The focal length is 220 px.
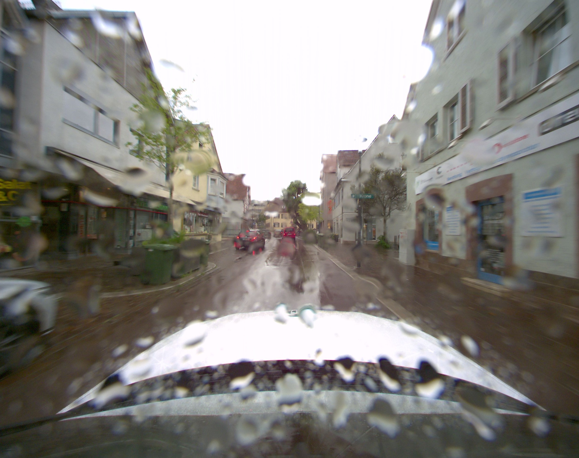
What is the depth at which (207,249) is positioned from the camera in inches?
339

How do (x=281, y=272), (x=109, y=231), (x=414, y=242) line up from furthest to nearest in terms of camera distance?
(x=109, y=231), (x=414, y=242), (x=281, y=272)

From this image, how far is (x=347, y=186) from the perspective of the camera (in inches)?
839

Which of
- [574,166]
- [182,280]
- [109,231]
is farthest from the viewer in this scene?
[109,231]

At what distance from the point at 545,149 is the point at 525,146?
16.7 inches

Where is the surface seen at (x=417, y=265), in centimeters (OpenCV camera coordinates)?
(500, 148, 872)

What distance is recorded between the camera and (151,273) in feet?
18.9

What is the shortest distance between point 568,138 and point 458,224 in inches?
120

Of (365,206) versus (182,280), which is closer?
(182,280)

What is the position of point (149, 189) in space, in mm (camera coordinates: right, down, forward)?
(-5749, -1477, 8620)

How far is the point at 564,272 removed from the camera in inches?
145

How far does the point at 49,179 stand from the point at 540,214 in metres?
14.2

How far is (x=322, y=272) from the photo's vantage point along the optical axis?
7604 millimetres

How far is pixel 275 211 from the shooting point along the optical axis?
75565mm

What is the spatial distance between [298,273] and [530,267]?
5566 millimetres

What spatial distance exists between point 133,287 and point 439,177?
965 centimetres

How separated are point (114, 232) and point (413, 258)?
13748 mm

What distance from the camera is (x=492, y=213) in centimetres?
535

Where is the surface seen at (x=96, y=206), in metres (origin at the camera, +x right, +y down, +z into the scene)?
(-8.85, -0.93, 9.71)

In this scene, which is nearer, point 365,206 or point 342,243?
point 365,206

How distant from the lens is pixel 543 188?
158 inches

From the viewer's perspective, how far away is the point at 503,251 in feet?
15.9

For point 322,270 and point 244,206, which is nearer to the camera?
point 322,270
